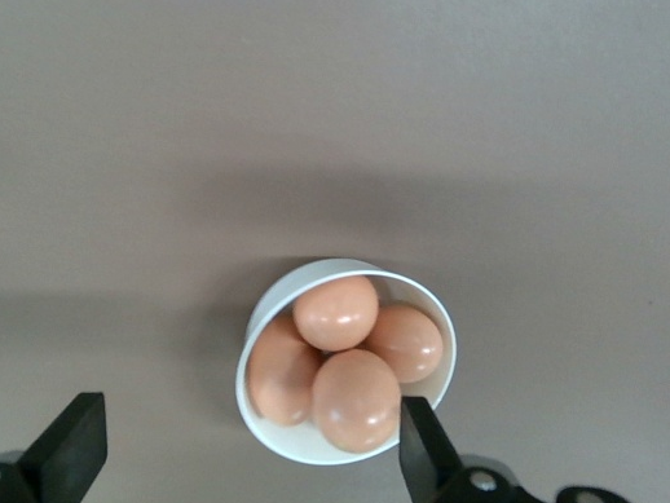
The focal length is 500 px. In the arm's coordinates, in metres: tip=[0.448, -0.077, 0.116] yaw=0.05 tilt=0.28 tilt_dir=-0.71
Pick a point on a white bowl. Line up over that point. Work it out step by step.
White bowl: at (274, 300)
Where the gripper would land: (223, 268)
Gap right in the picture ~ 0.023 m
Gap up in the picture ~ -0.008 m
Picture right, in the arm's axes = (cos(yaw), sin(yaw)) = (cos(0.05), sin(0.05)) = (0.999, 0.050)
Picture up, in the arm's axes = (-sin(yaw), cos(yaw)) = (-0.050, 0.999)
Move = gap right * picture right + gap up * picture up = 0.023 * (0.999, 0.050) + (-0.008) * (-0.050, 0.999) = (0.023, -0.007) m
Target = tip + move = (0.448, -0.077) + (0.023, -0.007) = (0.471, -0.084) m
Length of the move = sqrt(0.023**2 + (-0.007)**2) = 0.024 m
Lined up to begin with (within 0.02 m)? 0.024 >= 0.02, so no
